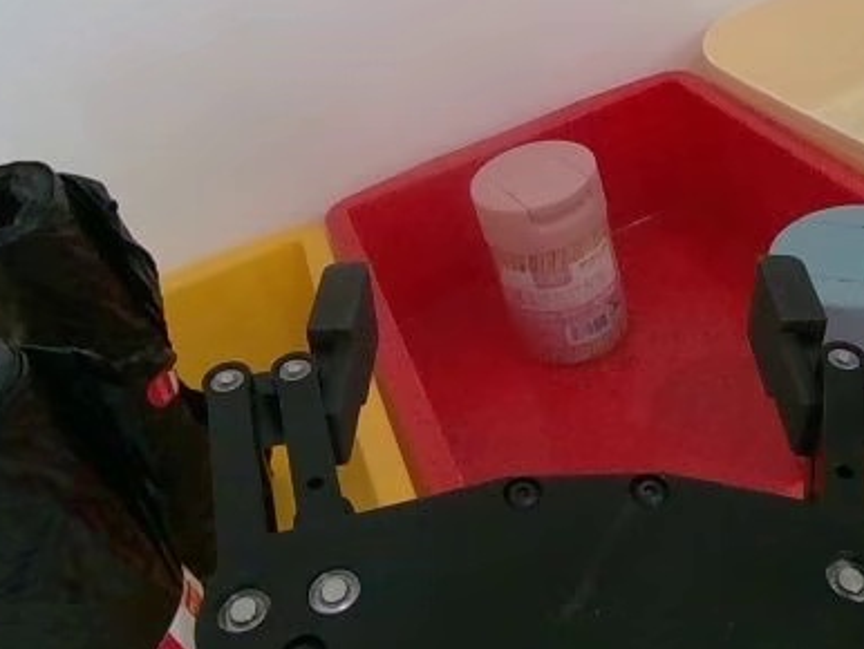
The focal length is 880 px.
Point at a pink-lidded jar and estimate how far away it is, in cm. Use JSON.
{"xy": [542, 209], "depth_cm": 33.1}
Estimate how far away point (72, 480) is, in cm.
16.8
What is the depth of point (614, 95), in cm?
43.4
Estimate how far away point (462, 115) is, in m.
0.415
